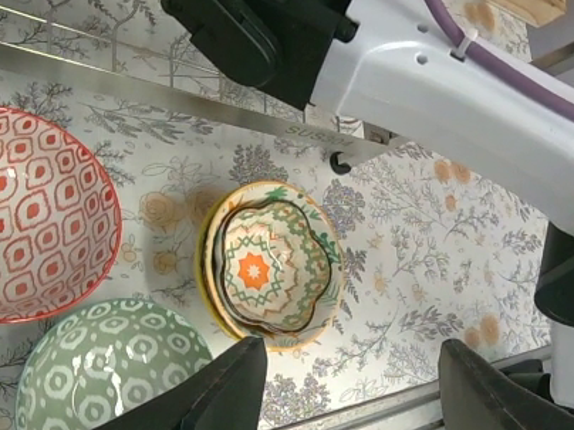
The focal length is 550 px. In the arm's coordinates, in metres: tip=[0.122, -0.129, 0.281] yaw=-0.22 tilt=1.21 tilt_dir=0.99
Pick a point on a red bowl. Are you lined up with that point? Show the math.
Red bowl: pixel (12, 205)
Going straight down, the gripper lands at: (64, 373)
Offset right in the image ≈ -0.038 m
Offset up in the image ≈ 0.099 m
Image right, in the arm's axes = (cos(yaw), sin(yaw)) = (cos(-0.22), sin(-0.22)) = (0.976, -0.218)
Image up, in the arm's axes = (-sin(yaw), cos(yaw)) = (0.218, 0.976)
Move = offset right · image right + offset up · image up = -0.038 · (0.976, -0.218) + 0.099 · (0.218, 0.976) = (-0.016, 0.105) m
New position = tip + move = (0.122, -0.129) + (-0.016, 0.105) = (0.106, -0.024) m
Length of the move = √((-0.016)² + 0.105²) = 0.106 m
Lined up (within 0.02 m)? 0.106 ≥ 0.02, so no
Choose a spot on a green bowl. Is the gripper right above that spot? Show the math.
Green bowl: pixel (120, 352)
Going straight down, the gripper lands at: (64, 373)
Offset right in the image ≈ 0.032 m
Offset up in the image ≈ 0.014 m
Image right, in the arm's axes = (cos(yaw), sin(yaw)) = (cos(-0.22), sin(-0.22)) = (0.976, -0.218)
Image up, in the arm's axes = (-sin(yaw), cos(yaw)) = (0.218, 0.976)
Move = offset right · image right + offset up · image up = 0.032 · (0.976, -0.218) + 0.014 · (0.218, 0.976) = (0.034, 0.007) m
New position = tip + move = (0.122, -0.129) + (0.034, 0.007) = (0.156, -0.122) m
Length of the move = √(0.034² + 0.007²) = 0.035 m
Lined up (within 0.02 m)? 0.035 ≥ 0.02, so no
